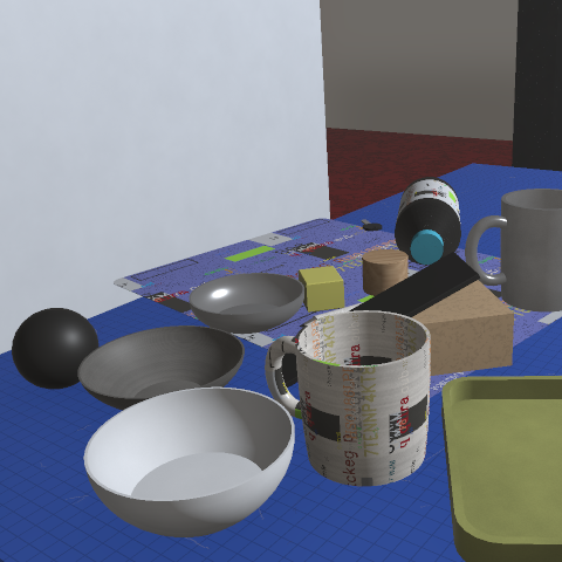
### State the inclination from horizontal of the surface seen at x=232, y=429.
56 deg

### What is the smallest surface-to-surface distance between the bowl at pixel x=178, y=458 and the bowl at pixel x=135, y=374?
14 mm

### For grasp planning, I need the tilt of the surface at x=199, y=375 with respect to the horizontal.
33 deg

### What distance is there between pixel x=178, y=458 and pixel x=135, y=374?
115 mm

